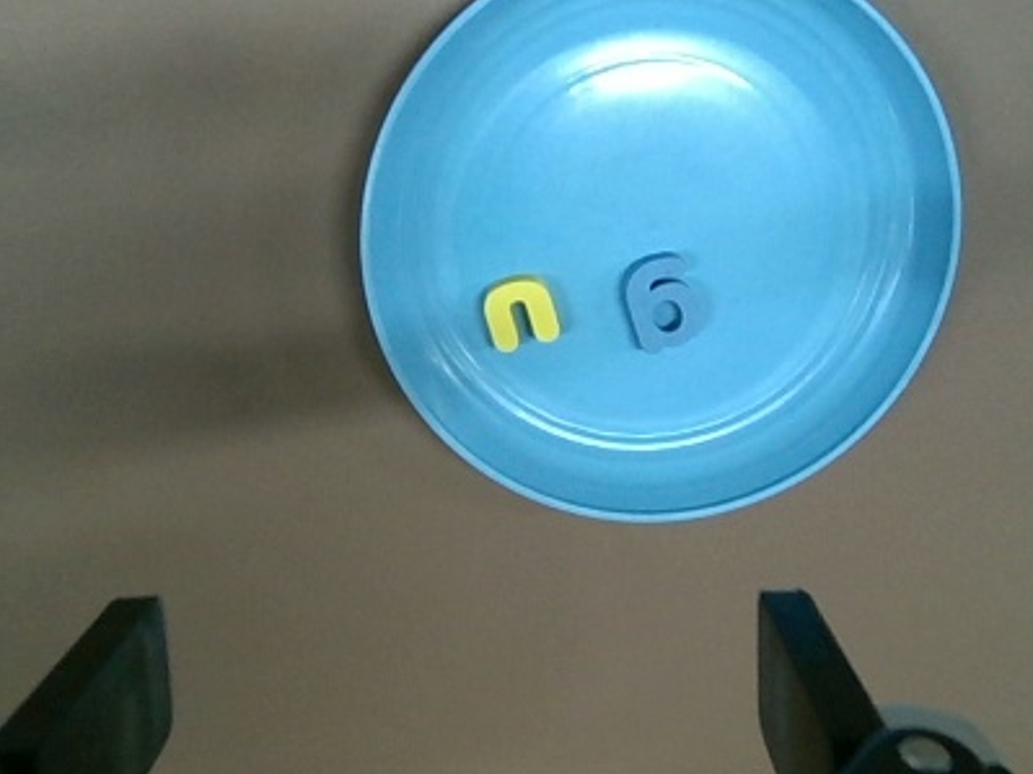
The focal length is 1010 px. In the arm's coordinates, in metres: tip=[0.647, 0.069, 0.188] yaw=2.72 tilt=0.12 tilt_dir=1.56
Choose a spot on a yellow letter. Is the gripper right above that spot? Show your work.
Yellow letter: at (521, 291)
Spot straight below the gripper: (467, 296)
Offset right in the picture ≈ 0.018 m
Offset up in the picture ≈ 0.002 m
Picture right, in the arm's axes = (cos(yaw), sin(yaw)) = (cos(2.72), sin(2.72)) = (-0.912, 0.409)
Picture up, in the arm's axes = (-sin(yaw), cos(yaw)) = (-0.409, -0.912)
Move = offset right * picture right + offset up * picture up = 0.018 * (-0.912, 0.409) + 0.002 * (-0.409, -0.912) = (-0.017, 0.006) m
Target = tip + move = (0.647, 0.069) + (-0.017, 0.006) = (0.630, 0.075) m
Length of the move = sqrt((-0.017)^2 + 0.006^2) = 0.018 m
Lined up (within 0.02 m)? 0.018 < 0.02, so yes
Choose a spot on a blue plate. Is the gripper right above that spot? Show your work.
Blue plate: at (661, 236)
Spot straight below the gripper: (467, 296)
Offset right in the picture ≈ 0.067 m
Offset up in the picture ≈ 0.019 m
Picture right, in the arm's axes = (cos(yaw), sin(yaw)) = (cos(2.72), sin(2.72)) = (-0.912, 0.409)
Picture up, in the arm's axes = (-sin(yaw), cos(yaw)) = (-0.409, -0.912)
Move = offset right * picture right + offset up * picture up = 0.067 * (-0.912, 0.409) + 0.019 * (-0.409, -0.912) = (-0.069, 0.010) m
Target = tip + move = (0.647, 0.069) + (-0.069, 0.010) = (0.578, 0.079) m
Length of the move = sqrt((-0.069)^2 + 0.010^2) = 0.070 m
Lined up (within 0.02 m)? 0.070 >= 0.02, so no
